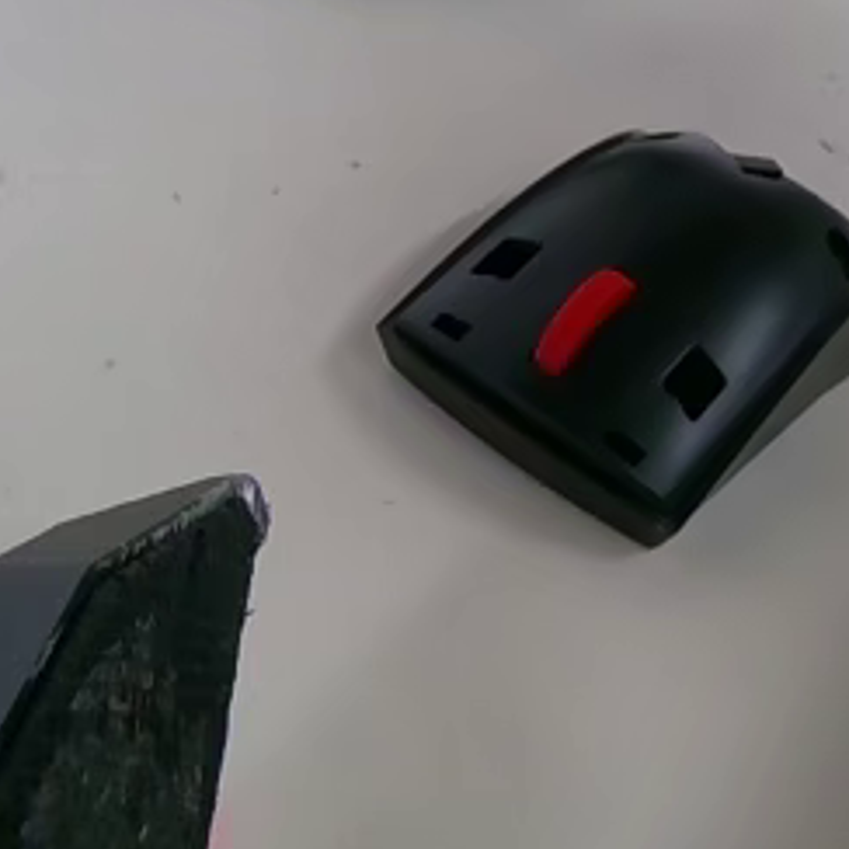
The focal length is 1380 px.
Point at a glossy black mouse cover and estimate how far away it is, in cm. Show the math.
Pixel: (669, 297)
Endpoints: (531, 191), (761, 447)
Size in pixels = sqrt((761 - 531)^2 + (447 - 191)^2) = 344 px
Physical size ≈ 5.5 cm
Depth = focal length * physical size / size in pixels = 1380 * 5.5 / 344 = 22.1 cm
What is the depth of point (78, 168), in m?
0.23
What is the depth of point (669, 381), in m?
0.20
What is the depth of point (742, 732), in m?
0.18
